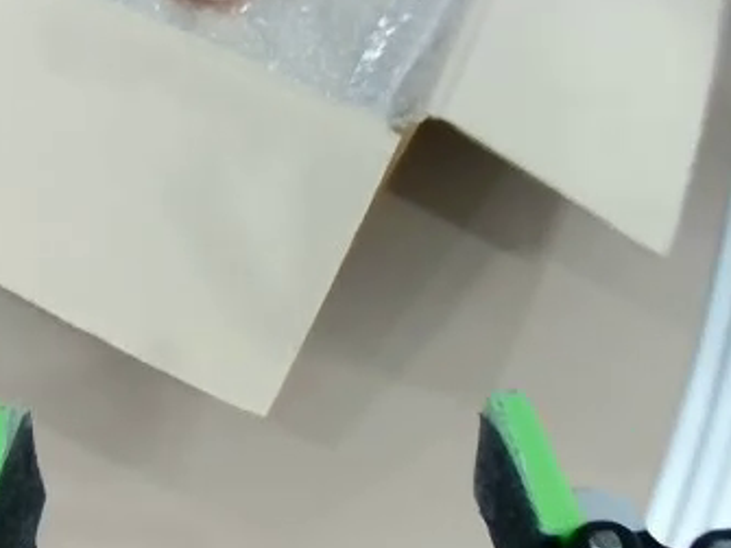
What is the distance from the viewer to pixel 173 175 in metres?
0.308

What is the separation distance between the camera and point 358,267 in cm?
39.5

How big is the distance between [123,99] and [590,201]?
0.651ft

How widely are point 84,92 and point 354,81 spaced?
15.9 cm

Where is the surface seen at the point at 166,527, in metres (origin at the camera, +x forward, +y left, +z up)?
(0.347, 0.089, -0.119)

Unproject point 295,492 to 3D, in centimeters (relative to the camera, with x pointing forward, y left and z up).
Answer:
(36.3, 3.1, -10.3)

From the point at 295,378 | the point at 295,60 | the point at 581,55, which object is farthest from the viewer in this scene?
the point at 295,60

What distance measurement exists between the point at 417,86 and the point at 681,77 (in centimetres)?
13.2

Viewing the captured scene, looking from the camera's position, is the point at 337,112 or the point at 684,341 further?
the point at 684,341

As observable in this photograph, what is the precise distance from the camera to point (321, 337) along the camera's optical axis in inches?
15.07

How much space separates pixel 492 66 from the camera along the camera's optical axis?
320 millimetres

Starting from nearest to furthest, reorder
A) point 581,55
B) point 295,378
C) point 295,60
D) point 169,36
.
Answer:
point 169,36 → point 581,55 → point 295,378 → point 295,60

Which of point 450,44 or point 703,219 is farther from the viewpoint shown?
point 703,219

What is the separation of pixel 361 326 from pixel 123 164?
14.3 centimetres

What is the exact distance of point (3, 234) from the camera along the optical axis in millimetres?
306

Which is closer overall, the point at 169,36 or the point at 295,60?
the point at 169,36

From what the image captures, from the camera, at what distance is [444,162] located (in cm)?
41.7

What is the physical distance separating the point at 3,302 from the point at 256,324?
5.40 inches

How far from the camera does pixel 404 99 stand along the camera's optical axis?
37.6 centimetres

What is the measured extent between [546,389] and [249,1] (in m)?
0.262

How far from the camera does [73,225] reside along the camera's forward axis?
12.09 inches

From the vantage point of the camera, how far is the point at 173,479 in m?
0.353

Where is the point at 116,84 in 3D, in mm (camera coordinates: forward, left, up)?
(303, 100, 77)
